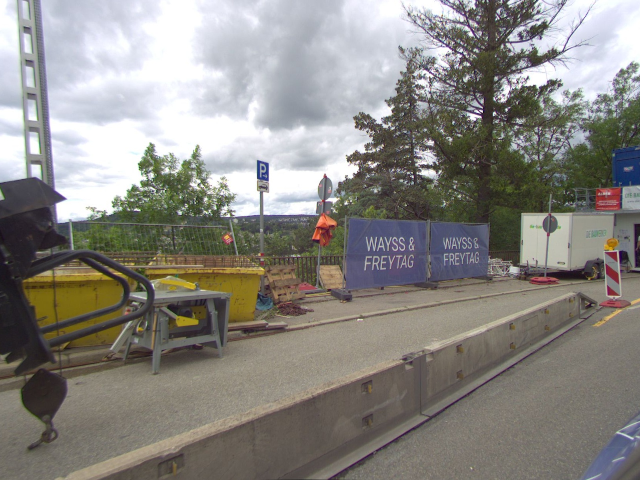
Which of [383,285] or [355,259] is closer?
[355,259]

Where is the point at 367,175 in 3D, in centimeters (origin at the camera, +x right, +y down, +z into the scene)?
(257, -339, 2151)

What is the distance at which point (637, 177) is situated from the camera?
18654 mm

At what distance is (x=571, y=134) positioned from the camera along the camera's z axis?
25.5 metres

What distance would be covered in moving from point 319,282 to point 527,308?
4924 millimetres

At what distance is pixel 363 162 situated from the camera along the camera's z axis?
2149 centimetres

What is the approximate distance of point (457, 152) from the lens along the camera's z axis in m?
18.6

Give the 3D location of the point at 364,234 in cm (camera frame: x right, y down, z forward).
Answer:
(114, -14, 1029)

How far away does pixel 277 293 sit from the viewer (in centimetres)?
913

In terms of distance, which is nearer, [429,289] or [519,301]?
[519,301]

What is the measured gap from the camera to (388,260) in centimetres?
1086

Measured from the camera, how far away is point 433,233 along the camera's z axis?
1221 cm

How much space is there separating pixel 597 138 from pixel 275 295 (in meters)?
20.3

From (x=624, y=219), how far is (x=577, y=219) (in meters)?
6.97

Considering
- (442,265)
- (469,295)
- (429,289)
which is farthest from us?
(442,265)

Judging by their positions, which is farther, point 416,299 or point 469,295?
point 469,295

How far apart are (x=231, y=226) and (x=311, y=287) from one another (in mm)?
2856

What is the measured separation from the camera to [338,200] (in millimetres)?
41805

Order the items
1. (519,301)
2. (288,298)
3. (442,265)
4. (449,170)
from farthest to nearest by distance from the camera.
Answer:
(449,170), (442,265), (519,301), (288,298)

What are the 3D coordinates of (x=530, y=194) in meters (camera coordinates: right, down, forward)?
(9.62, -2.00, 18.41)

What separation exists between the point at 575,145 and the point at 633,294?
53.6ft

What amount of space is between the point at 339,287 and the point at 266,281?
2.42m

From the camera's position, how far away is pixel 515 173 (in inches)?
700
